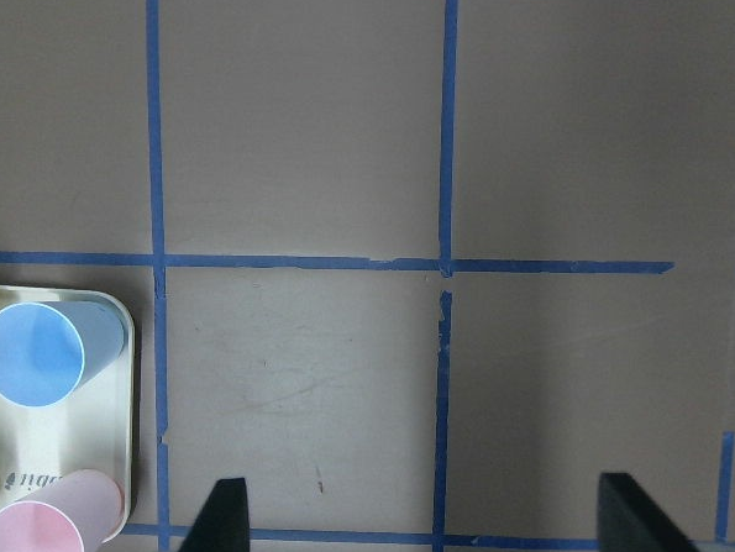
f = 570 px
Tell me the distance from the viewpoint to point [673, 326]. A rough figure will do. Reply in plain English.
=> Its depth is about 47 centimeters.
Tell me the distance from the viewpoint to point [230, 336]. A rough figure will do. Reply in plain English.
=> Its depth is about 49 centimeters.
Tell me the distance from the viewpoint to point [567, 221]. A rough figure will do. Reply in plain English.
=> Its depth is about 46 centimeters.
